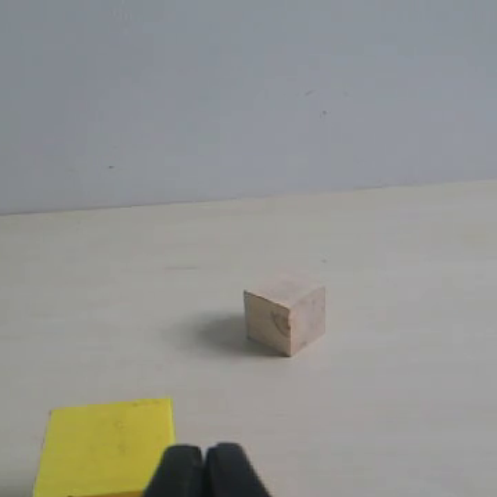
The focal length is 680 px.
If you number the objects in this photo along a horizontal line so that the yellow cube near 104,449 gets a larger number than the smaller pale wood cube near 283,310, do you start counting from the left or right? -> Right
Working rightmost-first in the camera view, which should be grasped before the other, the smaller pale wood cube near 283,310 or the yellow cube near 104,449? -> The smaller pale wood cube
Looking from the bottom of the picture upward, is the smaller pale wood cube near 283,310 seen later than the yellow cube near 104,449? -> Yes
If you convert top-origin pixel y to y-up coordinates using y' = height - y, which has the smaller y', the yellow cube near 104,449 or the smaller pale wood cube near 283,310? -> The yellow cube
